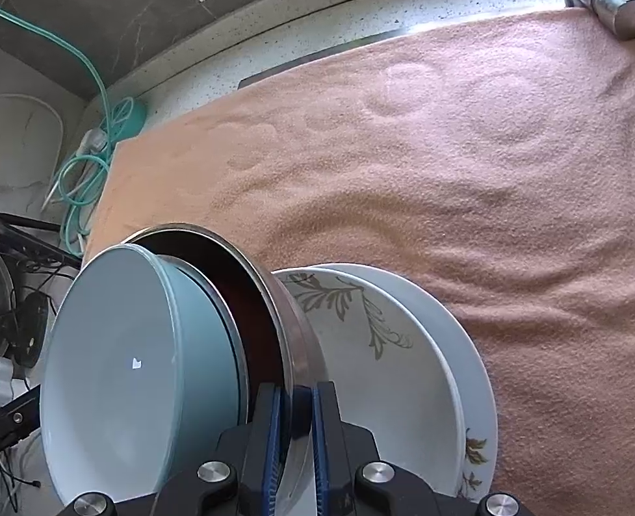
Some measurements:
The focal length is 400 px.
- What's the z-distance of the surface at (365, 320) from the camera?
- Maybe 209 millimetres.
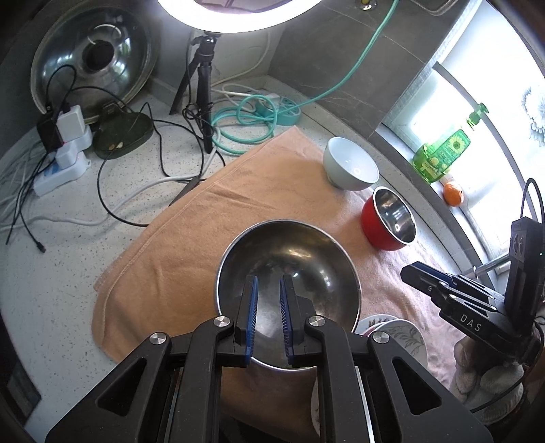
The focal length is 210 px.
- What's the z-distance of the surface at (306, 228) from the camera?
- Maybe 203 millimetres.
